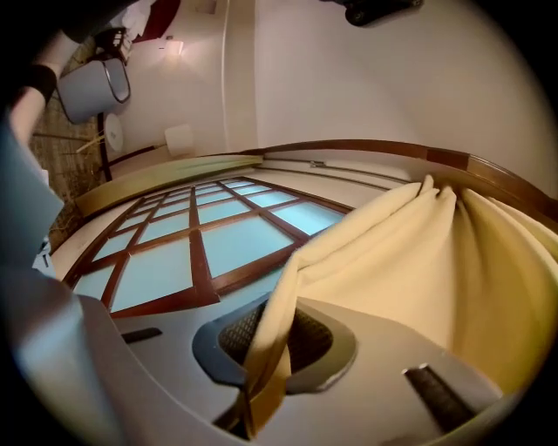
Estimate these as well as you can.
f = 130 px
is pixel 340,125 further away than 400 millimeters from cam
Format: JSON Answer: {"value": true}
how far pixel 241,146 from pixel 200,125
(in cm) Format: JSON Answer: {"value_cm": 80.1}
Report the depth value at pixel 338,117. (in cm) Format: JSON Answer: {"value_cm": 80.1}
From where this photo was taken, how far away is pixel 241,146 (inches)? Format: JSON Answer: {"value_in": 84.8}
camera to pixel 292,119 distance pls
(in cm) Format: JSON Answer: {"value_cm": 127.0}
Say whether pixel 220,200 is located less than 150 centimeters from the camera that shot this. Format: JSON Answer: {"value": true}
